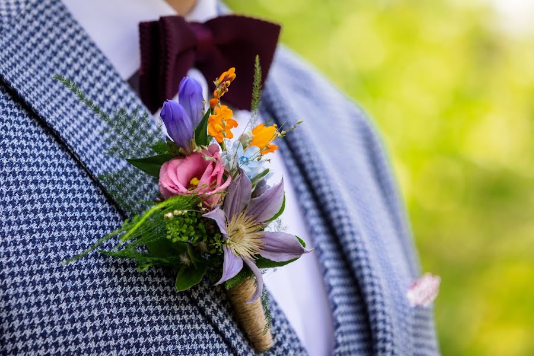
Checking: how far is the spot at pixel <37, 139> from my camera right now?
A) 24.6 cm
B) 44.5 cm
B
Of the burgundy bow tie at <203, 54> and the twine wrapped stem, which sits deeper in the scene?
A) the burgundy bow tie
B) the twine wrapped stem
A
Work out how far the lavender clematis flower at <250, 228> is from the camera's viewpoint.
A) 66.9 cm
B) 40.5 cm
B
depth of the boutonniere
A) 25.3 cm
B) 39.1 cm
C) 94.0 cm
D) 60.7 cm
B
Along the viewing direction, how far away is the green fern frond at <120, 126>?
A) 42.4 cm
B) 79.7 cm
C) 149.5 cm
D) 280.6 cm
A
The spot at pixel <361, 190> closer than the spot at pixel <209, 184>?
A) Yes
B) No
B
